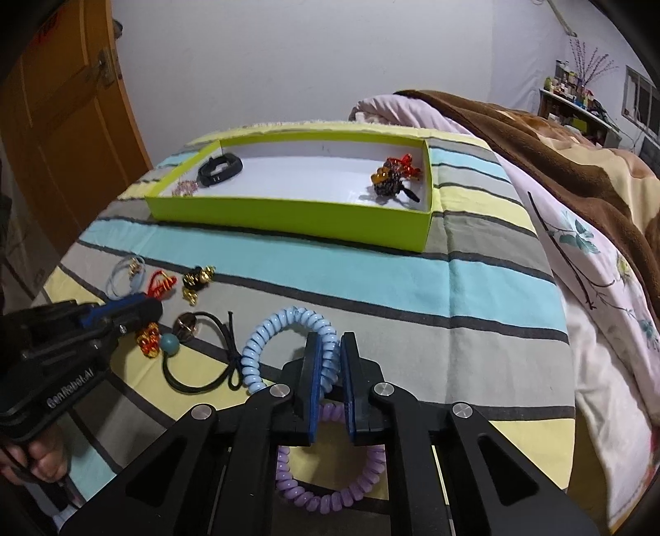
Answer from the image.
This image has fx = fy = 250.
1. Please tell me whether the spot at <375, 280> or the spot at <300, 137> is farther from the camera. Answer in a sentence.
Of the spot at <375, 280> and the spot at <300, 137>, the one sitting further away is the spot at <300, 137>.
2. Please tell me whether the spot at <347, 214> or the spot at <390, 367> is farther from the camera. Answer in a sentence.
Of the spot at <347, 214> and the spot at <390, 367>, the one sitting further away is the spot at <347, 214>.
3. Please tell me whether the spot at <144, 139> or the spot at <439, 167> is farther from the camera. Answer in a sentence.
Of the spot at <144, 139> and the spot at <439, 167>, the one sitting further away is the spot at <144, 139>.
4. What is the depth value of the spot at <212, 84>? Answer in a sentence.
The spot at <212, 84> lies at roughly 33.9 inches from the camera.
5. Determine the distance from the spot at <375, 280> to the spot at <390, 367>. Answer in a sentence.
The distance from the spot at <375, 280> to the spot at <390, 367> is 2.3 inches.
